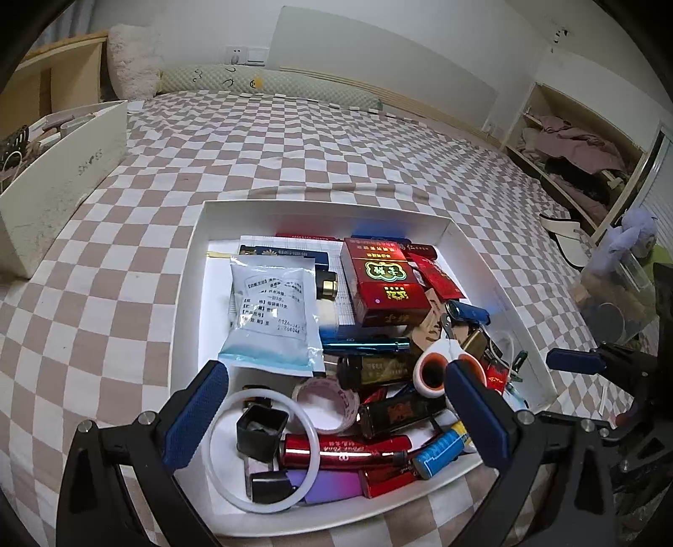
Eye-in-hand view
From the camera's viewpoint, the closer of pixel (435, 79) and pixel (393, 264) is pixel (393, 264).
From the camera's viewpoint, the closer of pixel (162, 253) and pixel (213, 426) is pixel (213, 426).
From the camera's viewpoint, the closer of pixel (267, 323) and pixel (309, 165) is pixel (267, 323).
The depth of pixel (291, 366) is 152 millimetres.
